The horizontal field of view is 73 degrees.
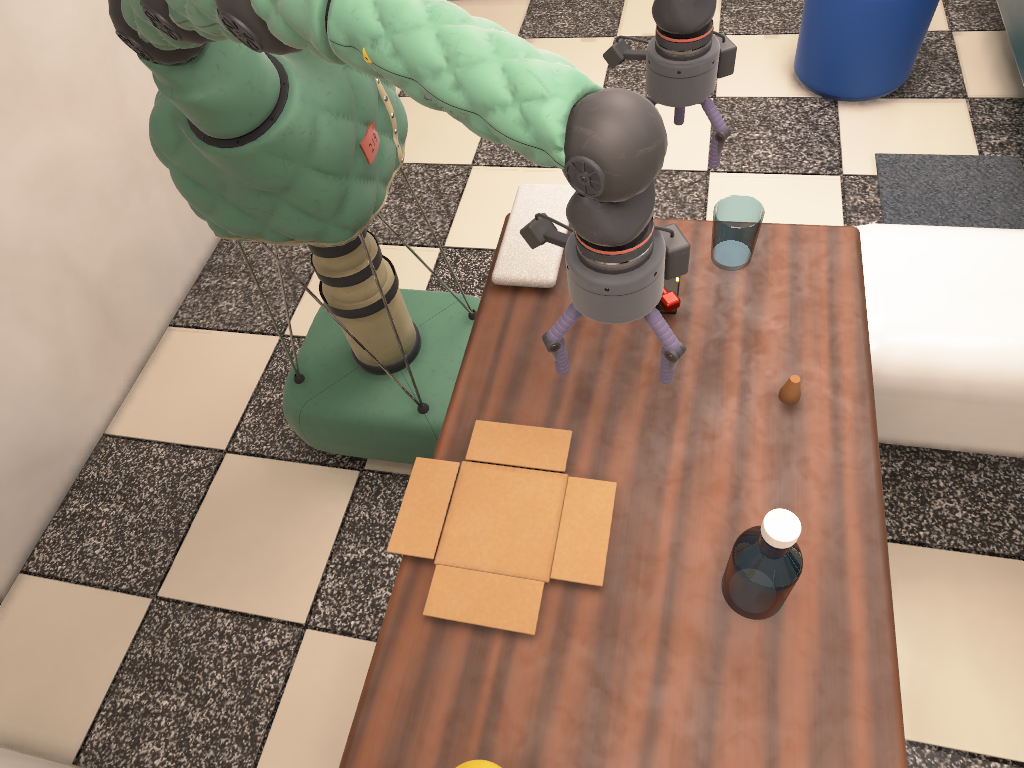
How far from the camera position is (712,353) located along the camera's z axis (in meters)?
0.943

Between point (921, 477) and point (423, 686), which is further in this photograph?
point (921, 477)

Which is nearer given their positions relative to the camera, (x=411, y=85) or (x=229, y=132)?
(x=411, y=85)

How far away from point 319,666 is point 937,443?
135.6cm

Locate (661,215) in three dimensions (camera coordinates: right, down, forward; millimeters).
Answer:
(465, -524, 2161)

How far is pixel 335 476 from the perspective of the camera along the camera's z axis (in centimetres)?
178.5

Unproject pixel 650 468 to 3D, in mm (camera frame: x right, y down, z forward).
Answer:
(171, 104, 858)

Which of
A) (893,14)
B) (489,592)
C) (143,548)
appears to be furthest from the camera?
(893,14)

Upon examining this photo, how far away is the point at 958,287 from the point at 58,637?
2.059m

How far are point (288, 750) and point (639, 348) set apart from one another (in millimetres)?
1125

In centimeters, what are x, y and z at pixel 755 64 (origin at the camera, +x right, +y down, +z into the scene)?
(88.8, -116.6, 253.6)

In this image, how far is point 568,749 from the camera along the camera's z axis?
0.696 metres

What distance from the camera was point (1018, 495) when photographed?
152.4cm

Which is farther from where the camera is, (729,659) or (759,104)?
(759,104)

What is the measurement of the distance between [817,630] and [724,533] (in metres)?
0.135

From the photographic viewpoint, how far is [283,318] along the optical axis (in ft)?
6.982

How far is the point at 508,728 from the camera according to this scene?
71.4 centimetres

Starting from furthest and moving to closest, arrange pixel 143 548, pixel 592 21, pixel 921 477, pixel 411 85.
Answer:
pixel 592 21 > pixel 143 548 > pixel 921 477 > pixel 411 85

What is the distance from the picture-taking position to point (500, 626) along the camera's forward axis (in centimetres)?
76.5

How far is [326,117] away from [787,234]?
0.717 metres

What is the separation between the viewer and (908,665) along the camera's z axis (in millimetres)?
1365

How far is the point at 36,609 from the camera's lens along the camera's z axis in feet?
5.529

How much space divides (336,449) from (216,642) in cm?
51.3
